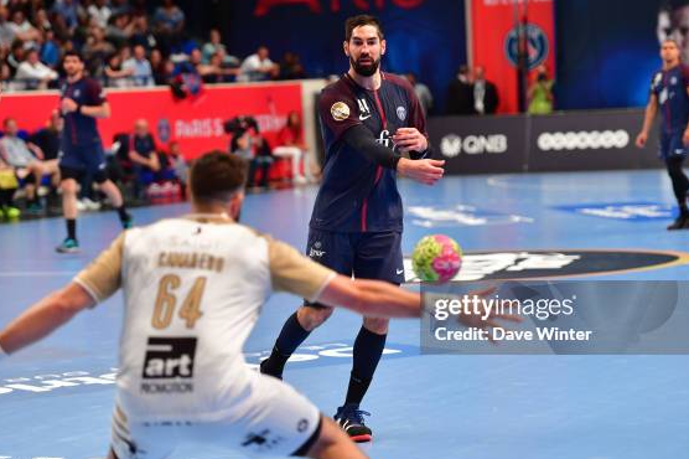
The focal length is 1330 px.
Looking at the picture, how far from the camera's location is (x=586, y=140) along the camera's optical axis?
2549 cm

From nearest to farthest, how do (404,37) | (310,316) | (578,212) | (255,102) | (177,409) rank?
(177,409) → (310,316) → (578,212) → (255,102) → (404,37)

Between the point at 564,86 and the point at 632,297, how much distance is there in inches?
832

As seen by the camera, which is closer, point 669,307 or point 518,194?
point 669,307

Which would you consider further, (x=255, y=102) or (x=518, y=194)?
(x=255, y=102)

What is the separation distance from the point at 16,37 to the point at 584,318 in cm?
1671

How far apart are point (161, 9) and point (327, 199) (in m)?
23.1

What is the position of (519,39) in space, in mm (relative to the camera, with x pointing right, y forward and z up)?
(3830, 29006, 4154)

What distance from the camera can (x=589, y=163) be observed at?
83.3 ft

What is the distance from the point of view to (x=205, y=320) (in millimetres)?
4349

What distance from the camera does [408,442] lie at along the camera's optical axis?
6.74 meters

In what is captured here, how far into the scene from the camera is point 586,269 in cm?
1217

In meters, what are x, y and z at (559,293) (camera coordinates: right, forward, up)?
(1.77, 10.91, -0.52)

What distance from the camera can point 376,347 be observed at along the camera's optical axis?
714cm

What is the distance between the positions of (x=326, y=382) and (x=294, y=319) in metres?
0.77

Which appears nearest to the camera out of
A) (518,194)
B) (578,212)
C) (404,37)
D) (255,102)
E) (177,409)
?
(177,409)

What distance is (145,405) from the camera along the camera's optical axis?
432cm

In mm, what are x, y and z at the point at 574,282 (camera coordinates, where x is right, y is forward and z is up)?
(1974, 11394, -452)

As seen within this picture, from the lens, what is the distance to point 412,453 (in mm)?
6515

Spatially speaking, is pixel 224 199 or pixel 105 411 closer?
pixel 224 199

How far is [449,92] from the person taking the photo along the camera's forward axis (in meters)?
28.9

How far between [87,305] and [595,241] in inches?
423

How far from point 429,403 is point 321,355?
1687 mm
